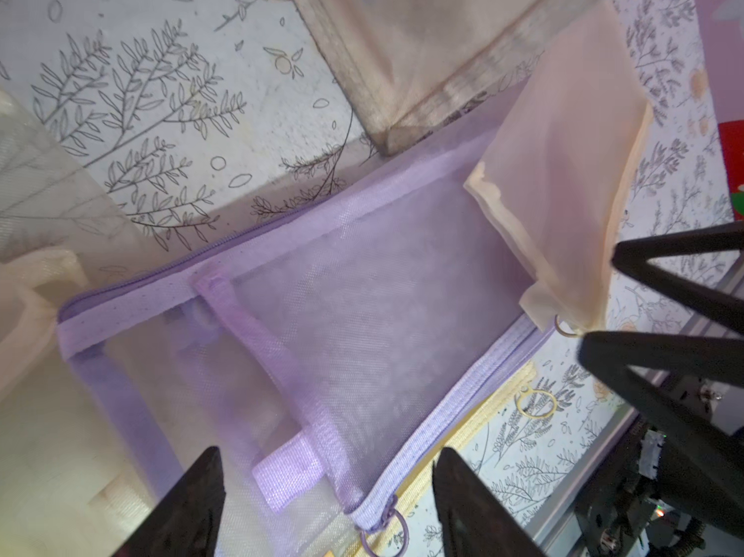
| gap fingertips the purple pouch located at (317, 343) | 6.9 cm. |
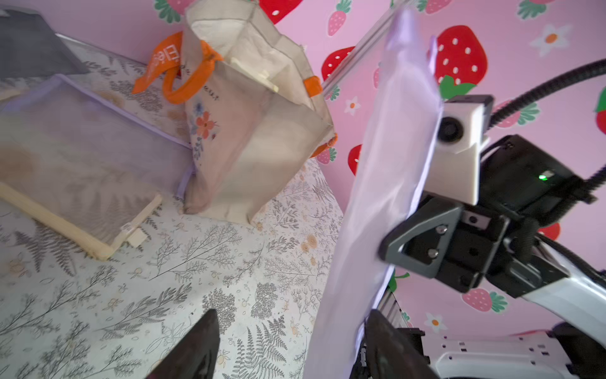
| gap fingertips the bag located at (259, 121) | 24.3 cm. |
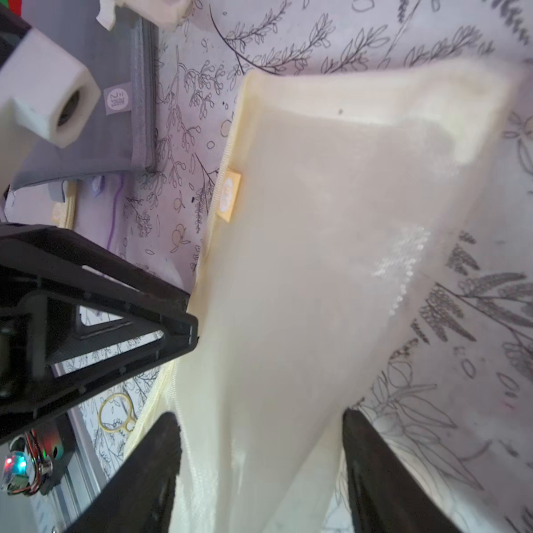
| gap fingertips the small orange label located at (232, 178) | 11.3 cm. |
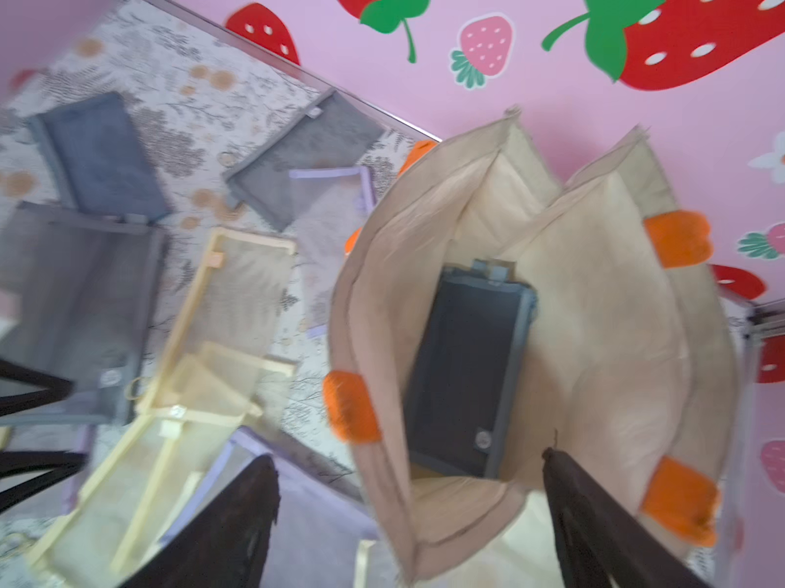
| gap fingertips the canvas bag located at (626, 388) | 23.4 cm. |
